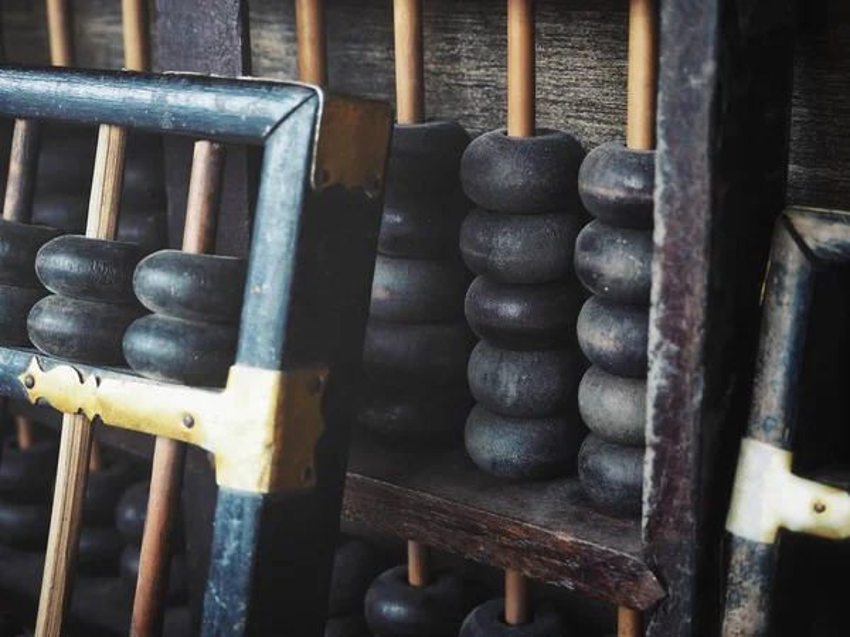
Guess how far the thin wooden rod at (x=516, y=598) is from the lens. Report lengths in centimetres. 41.4
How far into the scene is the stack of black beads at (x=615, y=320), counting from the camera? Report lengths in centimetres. 36.6
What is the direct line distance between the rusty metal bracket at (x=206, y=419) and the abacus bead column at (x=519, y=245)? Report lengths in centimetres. 8.0
